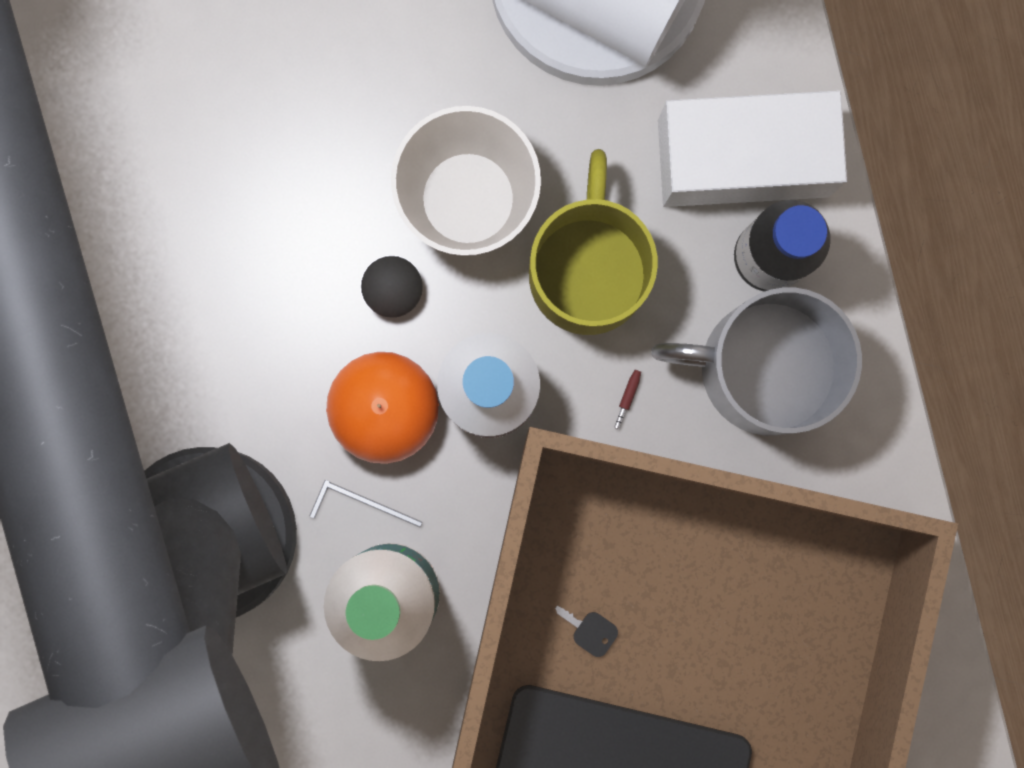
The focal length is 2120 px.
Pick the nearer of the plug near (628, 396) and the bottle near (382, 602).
bottle

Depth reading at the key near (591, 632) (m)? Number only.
1.37

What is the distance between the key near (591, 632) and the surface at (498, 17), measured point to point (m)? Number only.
0.40

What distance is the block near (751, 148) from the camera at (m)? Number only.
1.31

